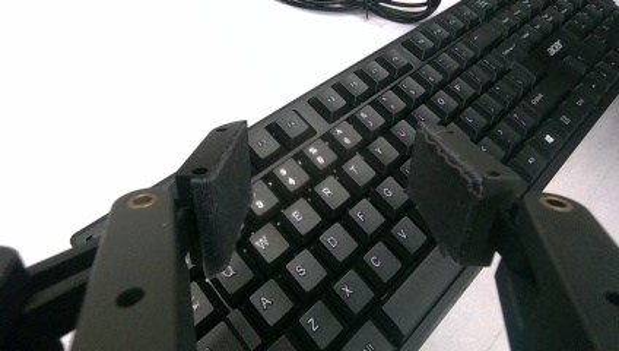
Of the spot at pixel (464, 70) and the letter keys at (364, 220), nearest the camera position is the letter keys at (364, 220).
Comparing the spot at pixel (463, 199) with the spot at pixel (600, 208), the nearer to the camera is the spot at pixel (463, 199).
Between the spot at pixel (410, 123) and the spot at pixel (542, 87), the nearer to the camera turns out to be the spot at pixel (410, 123).
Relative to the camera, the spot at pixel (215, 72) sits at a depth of 202 millimeters.
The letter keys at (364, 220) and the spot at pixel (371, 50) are 143 millimeters apart.
